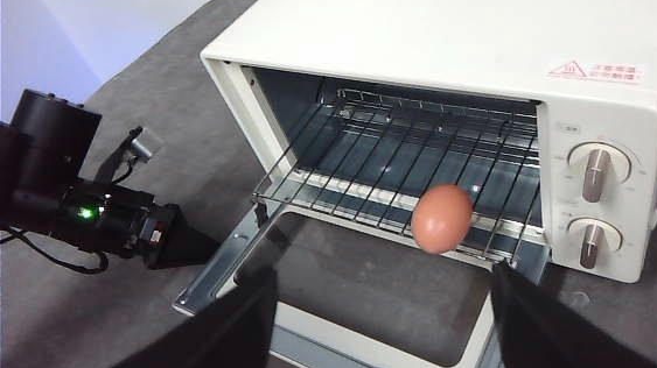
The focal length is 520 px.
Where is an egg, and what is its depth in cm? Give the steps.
Pixel: (441, 214)
Opposite edges: (437, 253), (445, 185)
Size in pixels = sqrt((445 - 437)^2 + (253 - 185)^2) = 68 px
True size: about 5.7 cm
Depth = focal length * true size / size in pixels = 520 * 5.7 / 68 = 43.6 cm
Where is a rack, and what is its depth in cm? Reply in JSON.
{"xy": [358, 162], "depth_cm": 57.7}
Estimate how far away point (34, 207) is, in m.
0.431
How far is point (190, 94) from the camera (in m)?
0.796
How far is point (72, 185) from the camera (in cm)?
45.3
